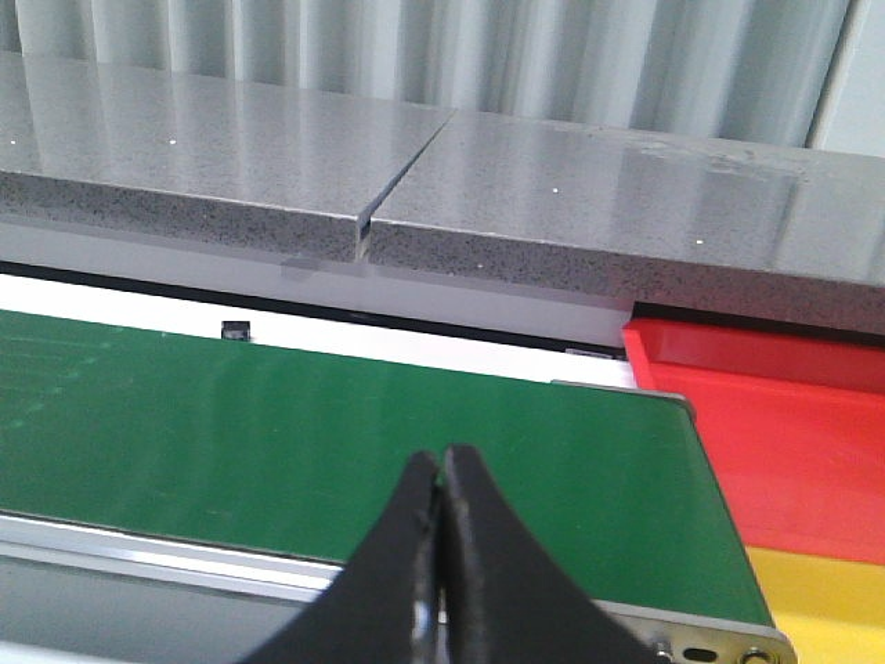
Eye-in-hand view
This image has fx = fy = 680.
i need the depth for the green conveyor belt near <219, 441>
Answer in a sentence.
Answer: The z-distance from the camera to the green conveyor belt near <219, 441> is 12 inches.
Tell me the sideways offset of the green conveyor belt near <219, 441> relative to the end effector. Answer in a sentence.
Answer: To line the gripper up with the green conveyor belt near <219, 441>, it needs to move 4 inches left.
